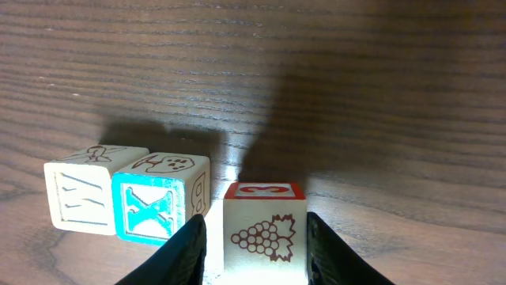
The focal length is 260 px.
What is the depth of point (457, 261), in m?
0.11
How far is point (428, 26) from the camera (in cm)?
9.6
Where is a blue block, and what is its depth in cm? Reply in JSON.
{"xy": [148, 196], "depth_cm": 9.7}
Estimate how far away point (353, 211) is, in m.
0.12
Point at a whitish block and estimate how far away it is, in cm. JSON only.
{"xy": [77, 173], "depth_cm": 10.1}
